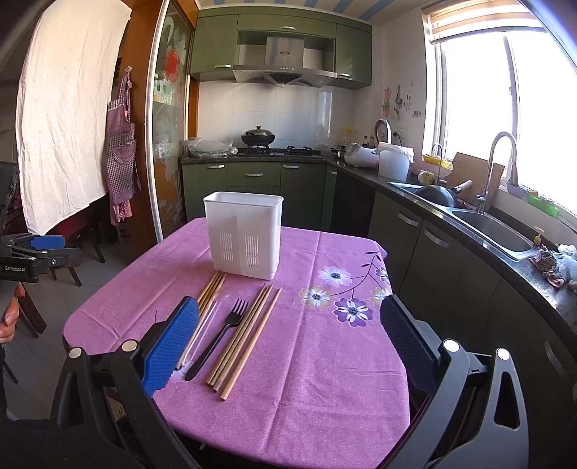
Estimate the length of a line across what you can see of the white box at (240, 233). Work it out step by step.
Actual span ≈ 16.4 cm
Opposite edges: (238, 273), (243, 193)
Apparent span = √((243 - 238)² + (273 - 193)²) = 80 px
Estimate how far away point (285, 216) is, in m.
2.070
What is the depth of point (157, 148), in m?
1.264
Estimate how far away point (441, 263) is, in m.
0.626
